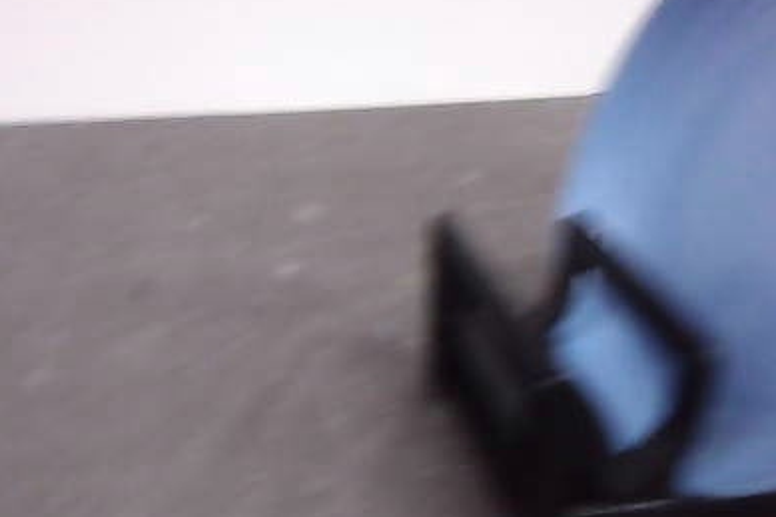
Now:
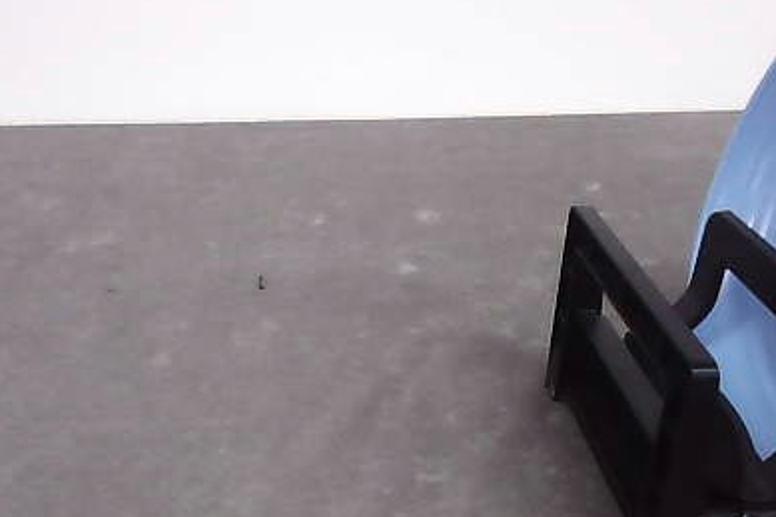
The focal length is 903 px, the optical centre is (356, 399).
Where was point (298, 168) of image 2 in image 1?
[176, 168]
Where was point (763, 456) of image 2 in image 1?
[623, 446]
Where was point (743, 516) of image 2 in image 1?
[602, 510]
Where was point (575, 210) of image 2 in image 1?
[443, 216]
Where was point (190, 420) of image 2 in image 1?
[73, 438]
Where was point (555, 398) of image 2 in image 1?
[434, 398]
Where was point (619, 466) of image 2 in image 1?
[493, 462]
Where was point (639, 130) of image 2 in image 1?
[510, 121]
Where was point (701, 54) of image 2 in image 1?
[565, 46]
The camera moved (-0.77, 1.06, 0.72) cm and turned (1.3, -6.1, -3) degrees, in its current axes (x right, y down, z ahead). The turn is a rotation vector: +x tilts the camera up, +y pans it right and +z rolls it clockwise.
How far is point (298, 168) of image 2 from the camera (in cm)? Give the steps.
In image 1: (176, 168)
Lens distortion: small
Corrected for the turn = (176, 168) rotated by (-1.3, 6.1, 3) degrees = (286, 186)
Disparity in y = 186 - 168 = 18 px
Pixels from centre = 186 - 399 = -213 px
Depth = (focal length · move down - pixels from centre · move ahead) / disparity = (903 · 1.06 - (-213) · 0.72) / 18 = (957.18 - (-153.36)) / 18 = 1110.54 / 18 = 61.7 cm
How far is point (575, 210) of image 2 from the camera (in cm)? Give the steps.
In image 1: (443, 216)
Lens distortion: small
Corrected for the turn = (443, 216) rotated by (-1.3, 6.1, 3) degrees = (550, 242)
Disparity in y = 242 - 210 = 32 px
Pixels from centre = 242 - 399 = -157 px
Depth = (focal length · move down - pixels from centre · move ahead) / disparity = (903 · 1.06 - (-157) · 0.72) / 32 = (957.18 - (-113.04)) / 32 = 1070.22 / 32 = 33.4 cm
